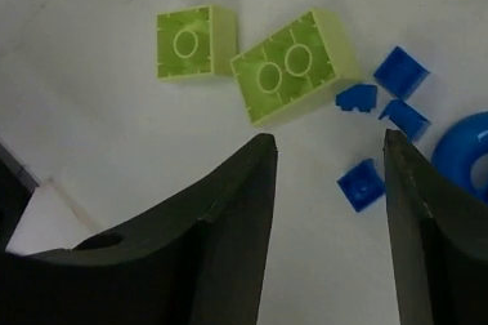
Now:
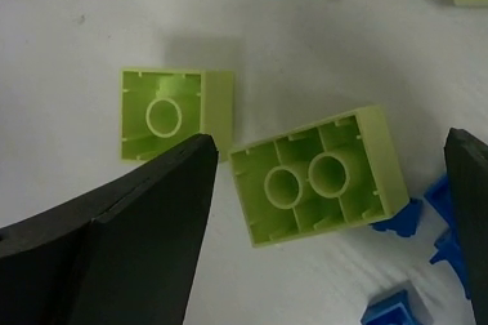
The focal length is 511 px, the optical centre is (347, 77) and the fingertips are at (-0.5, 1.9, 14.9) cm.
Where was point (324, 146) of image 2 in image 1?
[294, 40]
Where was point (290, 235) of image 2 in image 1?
[275, 110]
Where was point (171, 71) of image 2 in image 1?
[189, 9]
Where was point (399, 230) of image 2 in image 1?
[360, 106]
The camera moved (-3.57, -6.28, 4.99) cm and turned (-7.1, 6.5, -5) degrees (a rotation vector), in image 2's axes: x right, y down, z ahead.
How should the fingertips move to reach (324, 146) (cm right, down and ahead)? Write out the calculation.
Same point in image 1: (294, 40)
Lens distortion: small
Without the rotation = (294, 40) rotated by (7.1, -6.5, 5) degrees = (239, -33)
Disparity in y = -33 - 146 = -179 px
Pixels from centre = -33 - 77 = -110 px
Depth = (focal length * move down - pixels from centre * move ahead) / disparity = (511 * (-6.28) - (-110) * 4.99) / (-179) = (-3209.08 - (-548.9)) / (-179) = -2660.18 / (-179) = 14.9 cm
Right of the camera = (x - centre x) * depth / focal length = (324 - 347) * 14.9 / 511 = -0.7 cm
Down from the camera = (y - centre y) * depth / focal length = (146 - 77) * 14.9 / 511 = 2.0 cm
Offset = (right, down, depth) - fingertips = (-0.7, 2.0, 14.9) - (-0.5, 1.9, 14.9) = (-0.2, 0.1, 0.0) cm
Would closing now pinch that exact spot? yes
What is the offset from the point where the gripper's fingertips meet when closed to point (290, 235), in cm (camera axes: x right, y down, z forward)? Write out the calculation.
Same point in image 1: (275, 110)
Lens distortion: small
Without the rotation = (275, 110) rotated by (7.1, -6.5, 5) degrees = (215, 38)
Disparity in y = 38 - 235 = -197 px
Pixels from centre = 38 - 77 = -39 px
Depth = (focal length * move down - pixels from centre * move ahead) / disparity = (511 * (-6.28) - (-39) * 4.99) / (-197) = (-3209.08 - (-194.61)) / (-197) = -3014.47 / (-197) = 15.3 cm
Right of the camera = (x - centre x) * depth / focal length = (290 - 347) * 15.3 / 511 = -1.7 cm
Down from the camera = (y - centre y) * depth / focal length = (235 - 77) * 15.3 / 511 = 4.7 cm
Offset = (right, down, depth) - fingertips = (-1.7, 4.7, 15.3) - (-0.5, 1.9, 14.9) = (-1.2, 2.8, 0.4) cm
Would closing now pinch that exact spot? no
